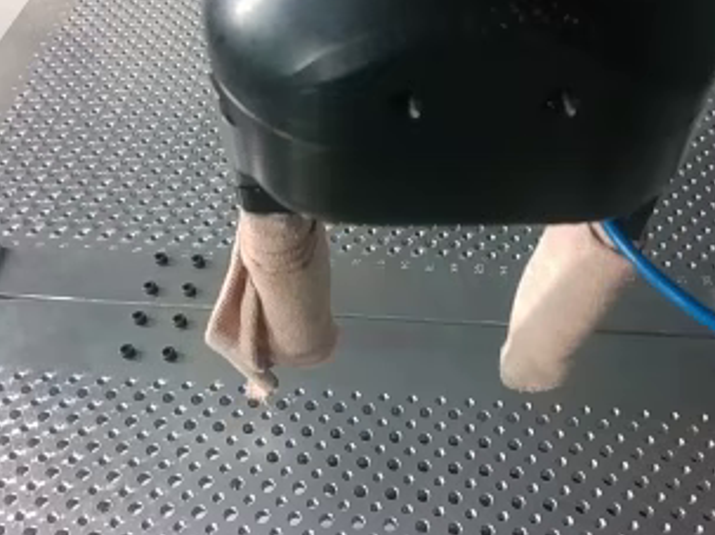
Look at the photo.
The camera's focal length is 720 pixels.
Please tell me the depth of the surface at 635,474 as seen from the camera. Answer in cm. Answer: Approximately 45.6 cm
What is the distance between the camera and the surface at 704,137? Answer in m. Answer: Approximately 0.680 m
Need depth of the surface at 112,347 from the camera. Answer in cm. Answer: Approximately 53.2 cm
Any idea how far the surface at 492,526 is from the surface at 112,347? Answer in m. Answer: Approximately 0.297 m
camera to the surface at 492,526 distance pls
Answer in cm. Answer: Approximately 43.7 cm
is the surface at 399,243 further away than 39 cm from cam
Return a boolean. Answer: True
